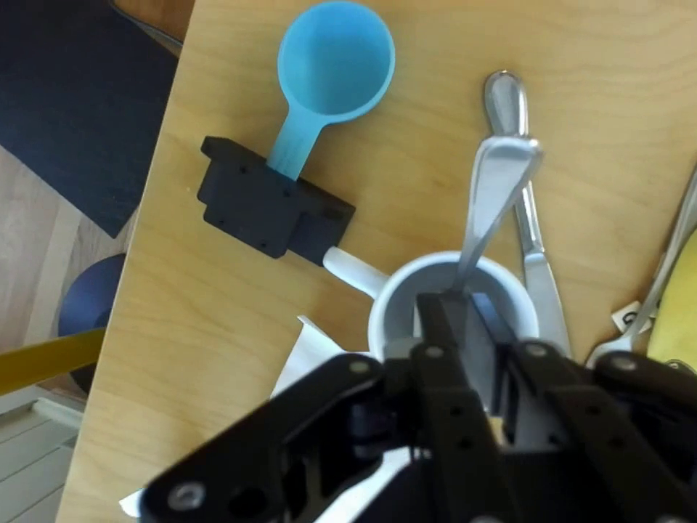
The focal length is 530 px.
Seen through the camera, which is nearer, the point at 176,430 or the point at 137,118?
the point at 176,430

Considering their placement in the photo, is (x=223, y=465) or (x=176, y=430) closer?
(x=223, y=465)

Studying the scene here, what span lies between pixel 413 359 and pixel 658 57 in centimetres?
31.1

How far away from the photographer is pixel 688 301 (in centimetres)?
30.7

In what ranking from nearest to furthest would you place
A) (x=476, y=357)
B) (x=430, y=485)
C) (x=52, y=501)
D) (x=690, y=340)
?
(x=430, y=485) < (x=476, y=357) < (x=690, y=340) < (x=52, y=501)

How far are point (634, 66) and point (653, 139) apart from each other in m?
0.048

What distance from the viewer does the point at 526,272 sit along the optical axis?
13.53 inches

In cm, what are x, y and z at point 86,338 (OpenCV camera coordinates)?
(-49.3, 14.6, 101.7)

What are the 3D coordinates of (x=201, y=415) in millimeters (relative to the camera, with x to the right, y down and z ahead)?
(-106, 111, 385)

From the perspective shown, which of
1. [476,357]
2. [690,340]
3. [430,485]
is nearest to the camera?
[430,485]

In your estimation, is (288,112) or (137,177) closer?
(288,112)

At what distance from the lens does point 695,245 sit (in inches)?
12.40

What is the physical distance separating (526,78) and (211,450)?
32.3 cm

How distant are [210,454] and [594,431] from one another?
6.6 cm

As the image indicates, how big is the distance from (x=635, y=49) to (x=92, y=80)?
1.173 meters

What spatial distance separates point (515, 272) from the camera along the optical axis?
1.141 ft

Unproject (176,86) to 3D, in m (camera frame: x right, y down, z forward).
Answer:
(-0.119, -0.121, 0.373)

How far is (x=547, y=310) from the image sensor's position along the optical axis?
344 millimetres

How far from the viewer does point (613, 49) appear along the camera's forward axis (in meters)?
0.334

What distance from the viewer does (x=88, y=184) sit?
3.996ft

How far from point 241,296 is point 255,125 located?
11.8 centimetres

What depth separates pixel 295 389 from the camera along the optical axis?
0.365 feet

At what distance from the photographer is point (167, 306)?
38.3cm
